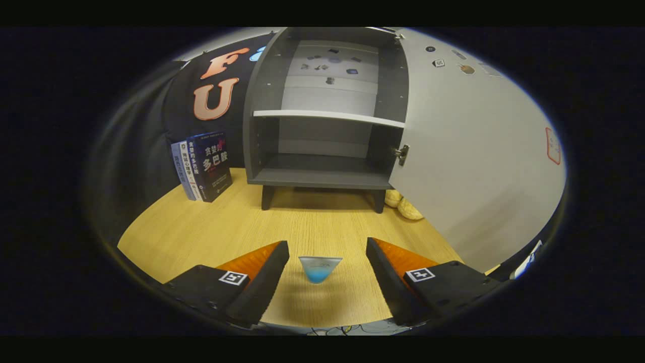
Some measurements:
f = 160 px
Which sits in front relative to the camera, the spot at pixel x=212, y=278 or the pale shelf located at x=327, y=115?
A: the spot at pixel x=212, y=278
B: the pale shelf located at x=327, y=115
A
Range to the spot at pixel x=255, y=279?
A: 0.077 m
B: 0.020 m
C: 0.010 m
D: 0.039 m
A
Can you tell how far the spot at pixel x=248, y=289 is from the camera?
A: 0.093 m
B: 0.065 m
B
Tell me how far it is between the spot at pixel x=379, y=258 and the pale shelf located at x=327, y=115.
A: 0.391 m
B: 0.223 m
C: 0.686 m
A
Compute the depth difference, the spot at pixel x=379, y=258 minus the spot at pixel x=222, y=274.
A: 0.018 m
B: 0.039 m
B
